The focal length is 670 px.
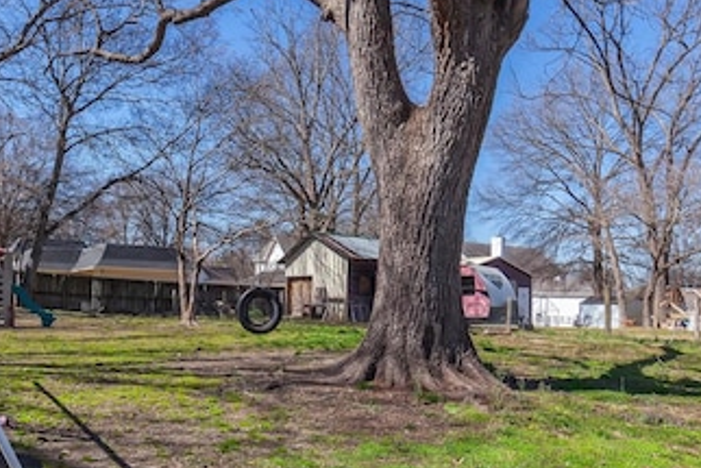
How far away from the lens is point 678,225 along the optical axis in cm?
2841

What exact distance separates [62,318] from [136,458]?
1587cm

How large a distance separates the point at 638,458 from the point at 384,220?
9.16 feet

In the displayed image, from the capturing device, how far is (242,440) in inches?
165

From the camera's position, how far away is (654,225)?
2696cm

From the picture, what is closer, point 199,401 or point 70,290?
point 199,401

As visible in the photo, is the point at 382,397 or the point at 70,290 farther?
the point at 70,290

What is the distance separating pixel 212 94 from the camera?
2171 cm

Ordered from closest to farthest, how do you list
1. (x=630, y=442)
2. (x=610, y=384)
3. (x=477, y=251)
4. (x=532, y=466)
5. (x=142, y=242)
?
(x=532, y=466)
(x=630, y=442)
(x=610, y=384)
(x=142, y=242)
(x=477, y=251)

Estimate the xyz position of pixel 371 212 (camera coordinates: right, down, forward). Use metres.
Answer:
(0.81, -0.94, 32.91)

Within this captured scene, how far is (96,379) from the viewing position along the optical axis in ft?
20.4

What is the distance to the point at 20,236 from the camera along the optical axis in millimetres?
29346

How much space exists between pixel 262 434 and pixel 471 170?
313 centimetres

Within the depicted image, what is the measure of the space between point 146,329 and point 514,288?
2300cm

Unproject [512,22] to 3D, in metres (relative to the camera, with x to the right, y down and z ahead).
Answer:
(1.38, -1.84, 6.53)

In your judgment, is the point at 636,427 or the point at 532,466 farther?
the point at 636,427

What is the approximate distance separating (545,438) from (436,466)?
3.75 feet

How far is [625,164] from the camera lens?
1133 inches

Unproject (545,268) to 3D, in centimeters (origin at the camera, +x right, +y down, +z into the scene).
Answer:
(1385, 280, 5214)

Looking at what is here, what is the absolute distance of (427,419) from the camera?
16.2 feet

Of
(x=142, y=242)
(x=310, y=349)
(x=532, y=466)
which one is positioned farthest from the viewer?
(x=142, y=242)

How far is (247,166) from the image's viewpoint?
27.2 m

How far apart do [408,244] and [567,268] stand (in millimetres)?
41534
